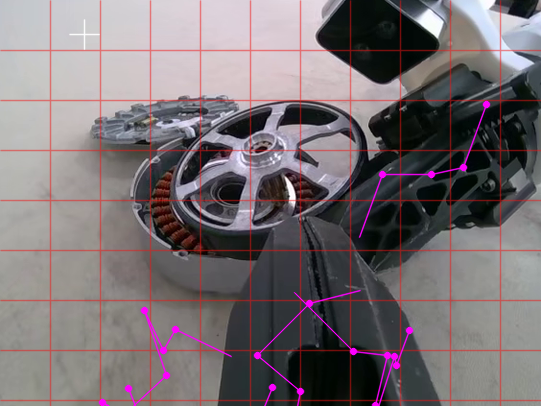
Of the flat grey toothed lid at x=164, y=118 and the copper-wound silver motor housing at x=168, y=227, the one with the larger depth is the flat grey toothed lid.
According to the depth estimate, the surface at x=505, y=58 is 136 mm from the camera.
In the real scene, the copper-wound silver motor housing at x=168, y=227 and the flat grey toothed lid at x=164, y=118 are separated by 101 mm, point to point.
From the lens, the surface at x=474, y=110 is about 124 mm away.
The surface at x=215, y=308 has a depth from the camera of 160 mm.
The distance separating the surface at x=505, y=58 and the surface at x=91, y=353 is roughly 189 mm.
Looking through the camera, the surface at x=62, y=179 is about 214 mm away.
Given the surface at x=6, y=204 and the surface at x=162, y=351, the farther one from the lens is the surface at x=6, y=204.
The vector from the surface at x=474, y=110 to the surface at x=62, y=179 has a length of 207 mm.
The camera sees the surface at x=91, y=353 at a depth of 144 mm.
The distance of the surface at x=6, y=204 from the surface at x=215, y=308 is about 130 mm.
